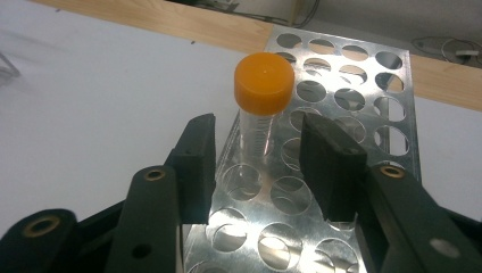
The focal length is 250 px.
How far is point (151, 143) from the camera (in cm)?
21.7
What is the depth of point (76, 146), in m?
0.214
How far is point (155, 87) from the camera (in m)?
0.254
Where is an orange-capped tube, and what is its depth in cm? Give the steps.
Position in the image: (263, 74)
Edges: (239, 104), (287, 104)
Apparent size = 287 - 239 = 48 px
Physical size ~ 1.7 cm
Depth = focal length * physical size / apparent size = 250 * 1.7 / 48 = 8.9 cm
